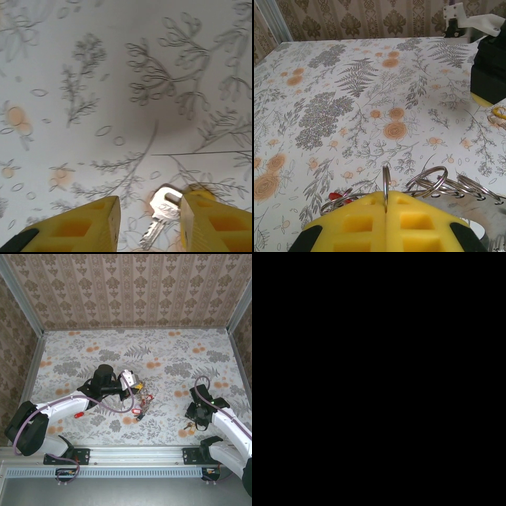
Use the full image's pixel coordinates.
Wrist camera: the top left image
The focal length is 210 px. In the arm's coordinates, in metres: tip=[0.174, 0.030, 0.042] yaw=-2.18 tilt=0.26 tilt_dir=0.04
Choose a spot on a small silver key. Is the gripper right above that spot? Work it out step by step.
Small silver key: pixel (159, 212)
Where the gripper would land: (158, 171)
Error right in the image ≈ 0.001 m
Error up in the image ≈ -0.029 m
Image right, in the arm's axes = (cos(yaw), sin(yaw)) = (cos(-2.18), sin(-2.18)) = (-0.572, -0.820)
Image up, in the arm's axes = (-sin(yaw), cos(yaw)) = (0.820, -0.572)
Move = error right × image right + error up × image up = 0.001 × (-0.572, -0.820) + (-0.029) × (0.820, -0.572) = (-0.024, 0.016) m
New position = tip + move = (0.174, 0.030) + (-0.024, 0.016) = (0.150, 0.046) m
Length of the move = √((-0.024)² + 0.016²) = 0.029 m
Lined up (within 0.02 m)? 0.029 ≥ 0.02, so no
